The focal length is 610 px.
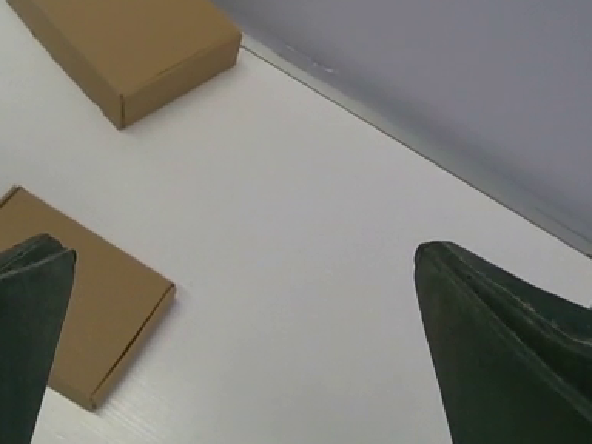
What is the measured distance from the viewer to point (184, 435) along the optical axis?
574 millimetres

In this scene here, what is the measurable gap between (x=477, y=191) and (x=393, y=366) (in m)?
0.267

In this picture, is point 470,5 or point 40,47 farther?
point 40,47

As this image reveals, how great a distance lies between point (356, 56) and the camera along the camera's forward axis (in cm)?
78.3

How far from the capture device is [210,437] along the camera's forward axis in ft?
1.901

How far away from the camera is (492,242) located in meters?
0.763

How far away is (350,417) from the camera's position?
0.621 metres

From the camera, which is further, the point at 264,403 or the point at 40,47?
the point at 40,47

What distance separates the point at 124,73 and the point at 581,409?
66.1 centimetres

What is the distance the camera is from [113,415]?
0.566 m

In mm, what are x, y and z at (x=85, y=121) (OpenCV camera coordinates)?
(-252, -120, 702)

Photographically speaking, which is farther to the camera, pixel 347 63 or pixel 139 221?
pixel 347 63

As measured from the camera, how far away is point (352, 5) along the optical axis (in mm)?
727

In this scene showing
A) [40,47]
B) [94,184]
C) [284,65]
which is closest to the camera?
[94,184]

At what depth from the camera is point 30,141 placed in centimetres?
67.1

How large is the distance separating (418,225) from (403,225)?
0.80 inches

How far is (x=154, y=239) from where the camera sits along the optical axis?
654mm

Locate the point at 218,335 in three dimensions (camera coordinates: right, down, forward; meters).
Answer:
(-0.080, 0.115, 0.625)

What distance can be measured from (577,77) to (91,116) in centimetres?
55.1

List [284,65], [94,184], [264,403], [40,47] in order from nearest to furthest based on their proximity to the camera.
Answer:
[264,403] → [94,184] → [40,47] → [284,65]

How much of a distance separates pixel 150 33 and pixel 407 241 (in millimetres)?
397

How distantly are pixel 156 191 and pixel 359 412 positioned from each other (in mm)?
319

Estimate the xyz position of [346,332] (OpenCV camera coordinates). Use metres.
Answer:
(0.052, 0.116, 0.661)
